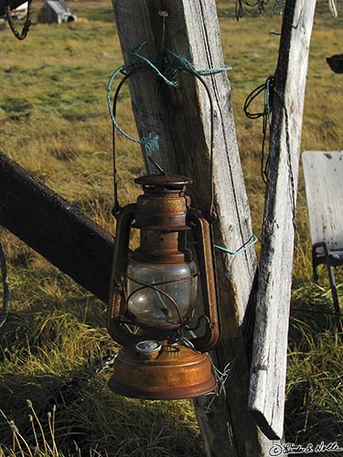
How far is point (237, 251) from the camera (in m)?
2.409
